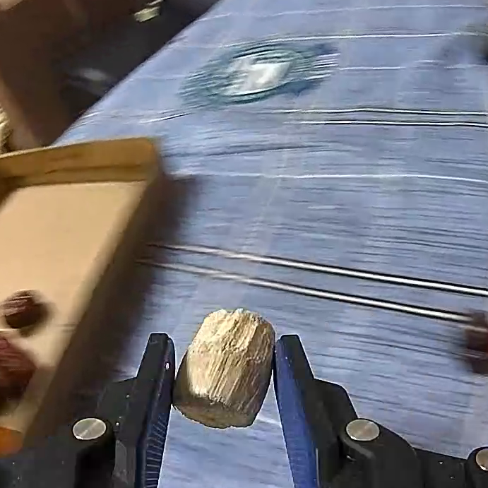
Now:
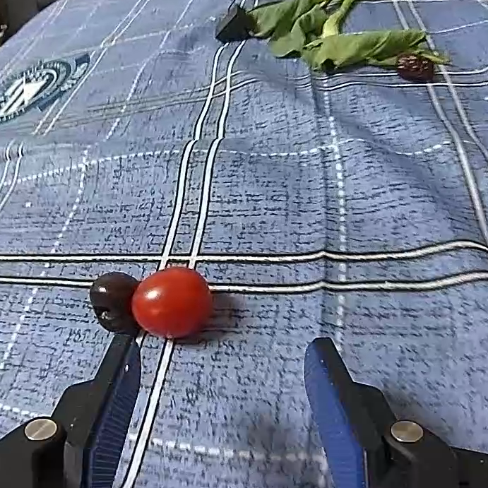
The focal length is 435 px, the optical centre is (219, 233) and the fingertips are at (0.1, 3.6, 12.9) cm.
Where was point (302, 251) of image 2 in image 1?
out of view
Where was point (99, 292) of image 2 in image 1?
[476, 331]
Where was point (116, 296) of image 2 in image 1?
[483, 334]
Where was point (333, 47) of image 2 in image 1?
out of view
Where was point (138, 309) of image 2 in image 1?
out of view
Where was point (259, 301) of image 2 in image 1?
out of view
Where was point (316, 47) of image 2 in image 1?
out of view
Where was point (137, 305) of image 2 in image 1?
out of view
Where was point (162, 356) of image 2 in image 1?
out of view
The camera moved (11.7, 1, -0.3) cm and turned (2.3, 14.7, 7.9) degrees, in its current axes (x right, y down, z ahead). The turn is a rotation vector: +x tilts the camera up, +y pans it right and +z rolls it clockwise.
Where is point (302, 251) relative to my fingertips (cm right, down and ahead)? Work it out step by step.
Same point in image 1: out of view, so can't triangulate
Estimated depth: about 19.2 cm
Right of the camera = (x - centre x) * depth / focal length = (302 - 219) * 19.2 / 435 = 3.7 cm
Down from the camera = (y - centre y) * depth / focal length = (251 - 233) * 19.2 / 435 = 0.8 cm
From the fingertips = (right, down, depth) - fingertips = (3.7, 0.8, 19.2) - (0.1, 3.6, 12.9) = (3.6, -2.8, 6.3) cm
Would closing now pinch that exact spot? no
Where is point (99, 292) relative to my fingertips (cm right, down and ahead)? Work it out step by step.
Same point in image 1: (476, 331)
Lens distortion: too large to triangulate
Estimated depth: about 18.0 cm
Right of the camera = (x - centre x) * depth / focal length = (99 - 219) * 18.0 / 435 = -5.0 cm
Down from the camera = (y - centre y) * depth / focal length = (292 - 233) * 18.0 / 435 = 2.4 cm
From the fingertips = (right, down, depth) - fingertips = (-5.0, 2.4, 18.0) - (0.1, 3.6, 12.9) = (-5.1, -1.2, 5.1) cm
Would closing now pinch that exact spot? no
